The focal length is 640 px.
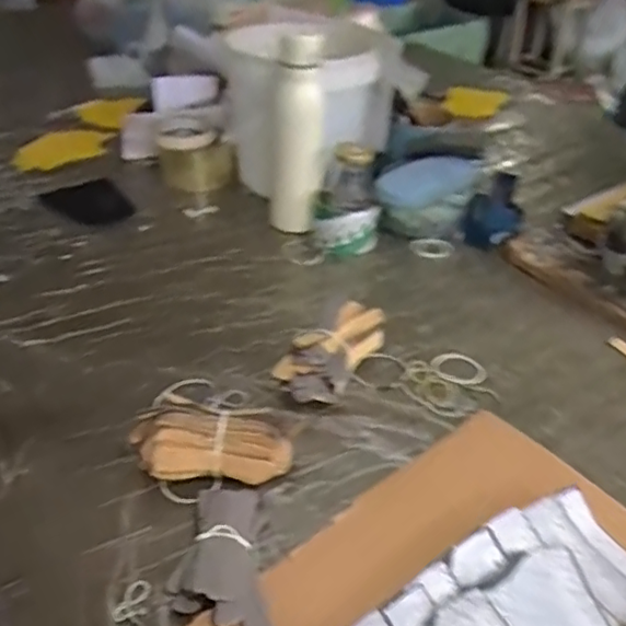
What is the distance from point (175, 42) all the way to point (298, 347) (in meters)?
0.74

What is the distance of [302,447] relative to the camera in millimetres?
534

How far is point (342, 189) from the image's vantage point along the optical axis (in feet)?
2.58

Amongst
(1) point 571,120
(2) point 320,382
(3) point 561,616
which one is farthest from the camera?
(1) point 571,120

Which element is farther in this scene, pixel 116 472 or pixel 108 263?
pixel 108 263

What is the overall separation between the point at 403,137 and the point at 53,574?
0.69m

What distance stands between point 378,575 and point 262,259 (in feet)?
1.44

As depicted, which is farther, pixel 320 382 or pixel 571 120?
pixel 571 120

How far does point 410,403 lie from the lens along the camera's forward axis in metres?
0.59

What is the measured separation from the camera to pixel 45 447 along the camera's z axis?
52.6 centimetres

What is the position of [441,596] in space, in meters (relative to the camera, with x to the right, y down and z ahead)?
(0.082, 0.181, 0.410)

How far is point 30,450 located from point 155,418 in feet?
0.39

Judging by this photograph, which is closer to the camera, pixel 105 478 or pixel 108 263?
pixel 105 478

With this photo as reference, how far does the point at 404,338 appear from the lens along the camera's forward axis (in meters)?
0.67

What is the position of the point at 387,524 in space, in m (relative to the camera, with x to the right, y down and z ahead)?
(0.055, 0.156, 0.475)

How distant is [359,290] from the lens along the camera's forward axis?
726 millimetres

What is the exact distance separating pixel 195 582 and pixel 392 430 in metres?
0.22

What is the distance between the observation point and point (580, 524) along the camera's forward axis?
1.530ft

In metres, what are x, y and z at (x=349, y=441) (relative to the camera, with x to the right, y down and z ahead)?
(0.031, 0.110, 0.551)

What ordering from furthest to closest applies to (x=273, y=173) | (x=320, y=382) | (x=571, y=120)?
1. (x=571, y=120)
2. (x=273, y=173)
3. (x=320, y=382)

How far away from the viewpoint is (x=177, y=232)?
2.776 ft

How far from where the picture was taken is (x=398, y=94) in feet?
2.83

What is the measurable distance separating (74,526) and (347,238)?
0.46 meters
